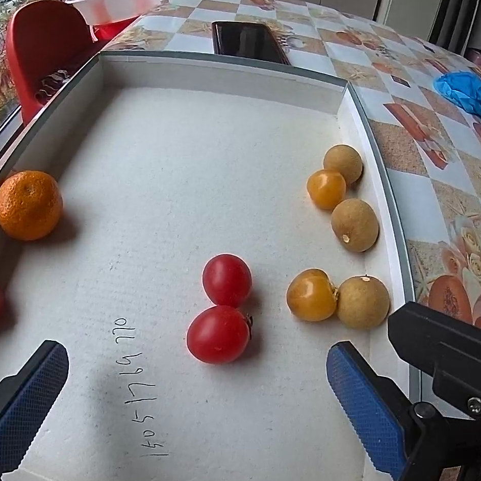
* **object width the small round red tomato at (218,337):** 22 mm
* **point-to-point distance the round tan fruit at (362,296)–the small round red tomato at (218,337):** 65 mm
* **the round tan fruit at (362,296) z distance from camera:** 121 mm
